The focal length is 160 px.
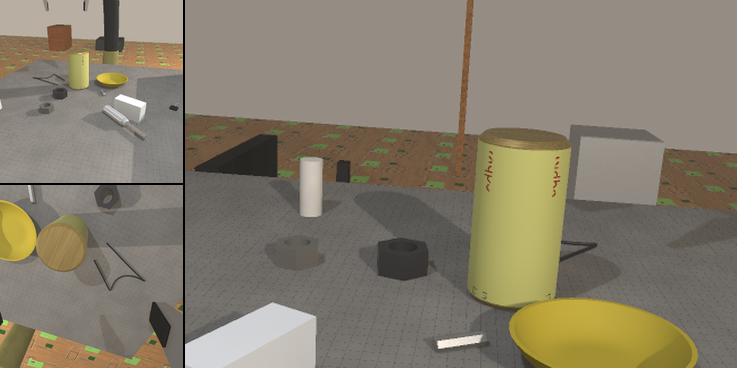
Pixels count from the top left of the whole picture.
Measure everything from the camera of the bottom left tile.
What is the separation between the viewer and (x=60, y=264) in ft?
0.70

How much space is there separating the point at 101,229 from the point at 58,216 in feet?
0.28

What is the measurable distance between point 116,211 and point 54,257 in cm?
16.2

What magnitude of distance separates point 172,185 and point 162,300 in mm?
249

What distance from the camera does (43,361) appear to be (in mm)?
1421

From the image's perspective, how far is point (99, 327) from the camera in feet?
1.39

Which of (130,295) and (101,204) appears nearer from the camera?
(101,204)

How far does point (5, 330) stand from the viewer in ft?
4.12

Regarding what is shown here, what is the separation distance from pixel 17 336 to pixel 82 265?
1.322 feet

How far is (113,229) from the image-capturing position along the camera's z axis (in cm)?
31.2

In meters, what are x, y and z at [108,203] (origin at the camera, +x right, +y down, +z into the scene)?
(0.030, -0.125, 0.273)

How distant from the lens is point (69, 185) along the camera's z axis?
0.28 metres

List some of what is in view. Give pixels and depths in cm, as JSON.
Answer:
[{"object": "can", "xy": [63, 243], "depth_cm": 20.1}, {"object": "nut", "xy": [114, 197], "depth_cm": 26.9}, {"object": "bowl", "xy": [5, 230], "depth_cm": 30.9}]

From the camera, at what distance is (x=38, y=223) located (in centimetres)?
30.7

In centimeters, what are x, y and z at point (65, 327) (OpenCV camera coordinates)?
(-6.8, 13.6, 42.4)

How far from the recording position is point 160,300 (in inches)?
15.26
